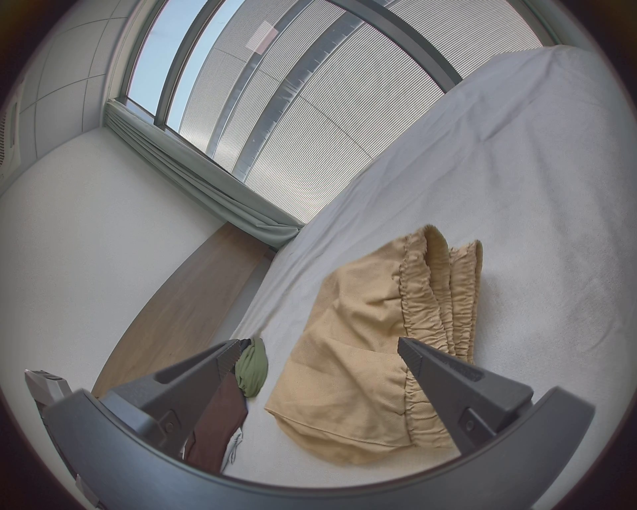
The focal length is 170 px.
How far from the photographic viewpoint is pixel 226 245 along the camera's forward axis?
3.702ft

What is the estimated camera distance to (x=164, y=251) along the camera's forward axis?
0.845 m

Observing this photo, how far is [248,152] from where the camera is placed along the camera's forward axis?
1.003 metres

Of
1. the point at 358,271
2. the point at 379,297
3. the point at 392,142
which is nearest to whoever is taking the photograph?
the point at 379,297

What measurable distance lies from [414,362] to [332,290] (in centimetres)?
19.6

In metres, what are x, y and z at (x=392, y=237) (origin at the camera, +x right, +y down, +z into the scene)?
(0.124, -0.029, 0.269)

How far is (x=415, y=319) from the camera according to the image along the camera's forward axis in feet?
0.346

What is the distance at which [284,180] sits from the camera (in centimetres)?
107.9

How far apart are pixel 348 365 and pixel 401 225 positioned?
0.761ft

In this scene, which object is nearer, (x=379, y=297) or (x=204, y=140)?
(x=379, y=297)

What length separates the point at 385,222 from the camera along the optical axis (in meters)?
0.317

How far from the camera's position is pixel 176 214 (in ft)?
3.318

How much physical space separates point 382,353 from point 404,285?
0.178ft

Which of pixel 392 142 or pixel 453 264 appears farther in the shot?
pixel 392 142

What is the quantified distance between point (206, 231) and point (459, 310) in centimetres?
137.7

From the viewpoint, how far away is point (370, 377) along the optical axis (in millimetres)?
101

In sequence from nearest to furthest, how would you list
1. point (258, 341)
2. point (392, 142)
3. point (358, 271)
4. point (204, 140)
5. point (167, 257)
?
point (358, 271)
point (258, 341)
point (392, 142)
point (167, 257)
point (204, 140)

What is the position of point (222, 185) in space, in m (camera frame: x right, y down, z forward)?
(-0.651, -0.480, 1.042)

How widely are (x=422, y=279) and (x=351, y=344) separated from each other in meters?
0.080

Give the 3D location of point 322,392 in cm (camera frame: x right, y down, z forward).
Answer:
(0.5, 12.2, 12.9)

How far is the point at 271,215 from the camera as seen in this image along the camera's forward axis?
1.172 m

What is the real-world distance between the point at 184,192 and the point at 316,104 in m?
1.175

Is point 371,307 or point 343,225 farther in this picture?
point 343,225
